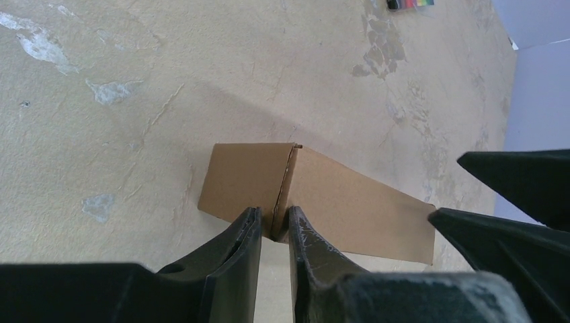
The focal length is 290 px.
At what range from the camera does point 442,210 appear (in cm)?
17.6

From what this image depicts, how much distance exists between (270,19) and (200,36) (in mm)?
68

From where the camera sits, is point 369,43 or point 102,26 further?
point 369,43

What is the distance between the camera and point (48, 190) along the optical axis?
0.158m

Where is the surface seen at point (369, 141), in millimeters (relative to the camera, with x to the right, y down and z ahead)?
(95, -27, 342)

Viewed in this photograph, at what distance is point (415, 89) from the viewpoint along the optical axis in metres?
0.404

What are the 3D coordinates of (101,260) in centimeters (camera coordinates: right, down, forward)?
(-11.6, 5.9, 17.6)

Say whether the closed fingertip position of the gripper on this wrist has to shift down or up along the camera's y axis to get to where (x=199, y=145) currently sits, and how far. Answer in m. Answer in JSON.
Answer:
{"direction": "up", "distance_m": 0.039}

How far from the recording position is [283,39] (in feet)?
0.833

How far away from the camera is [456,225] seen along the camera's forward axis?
17.0 cm

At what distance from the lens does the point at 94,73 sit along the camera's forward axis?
0.168 metres

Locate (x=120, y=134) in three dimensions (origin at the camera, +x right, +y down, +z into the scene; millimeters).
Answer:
(-105, -19, 179)

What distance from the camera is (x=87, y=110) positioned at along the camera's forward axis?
167 mm

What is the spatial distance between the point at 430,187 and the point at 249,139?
1.110 feet

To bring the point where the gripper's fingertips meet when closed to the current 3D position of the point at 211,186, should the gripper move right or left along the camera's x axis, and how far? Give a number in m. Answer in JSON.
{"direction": "left", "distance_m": 0.047}

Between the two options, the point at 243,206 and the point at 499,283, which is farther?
the point at 243,206

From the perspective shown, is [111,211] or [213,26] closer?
[111,211]

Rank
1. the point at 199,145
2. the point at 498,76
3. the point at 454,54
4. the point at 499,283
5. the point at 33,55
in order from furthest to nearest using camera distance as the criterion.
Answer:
the point at 498,76 → the point at 454,54 → the point at 199,145 → the point at 33,55 → the point at 499,283

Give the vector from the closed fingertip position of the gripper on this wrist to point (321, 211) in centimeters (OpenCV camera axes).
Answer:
(2.6, 0.1, 1.2)

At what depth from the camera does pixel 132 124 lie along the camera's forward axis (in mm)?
182

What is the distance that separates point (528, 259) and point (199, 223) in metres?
0.204

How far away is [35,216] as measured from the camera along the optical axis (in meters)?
0.155

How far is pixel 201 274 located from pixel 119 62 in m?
0.164

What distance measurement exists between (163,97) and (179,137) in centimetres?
2.8

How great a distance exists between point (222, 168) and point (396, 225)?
13.2 centimetres

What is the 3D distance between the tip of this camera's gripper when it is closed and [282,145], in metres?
0.036

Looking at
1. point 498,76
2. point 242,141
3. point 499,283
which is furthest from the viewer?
point 498,76
